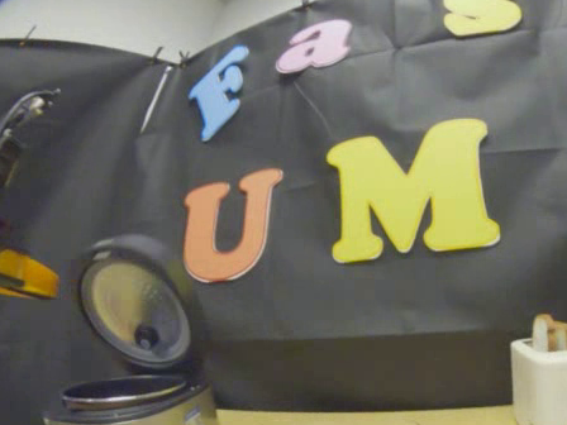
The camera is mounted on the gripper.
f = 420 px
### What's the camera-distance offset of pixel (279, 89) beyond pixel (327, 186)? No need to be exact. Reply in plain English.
Something like 191 mm.

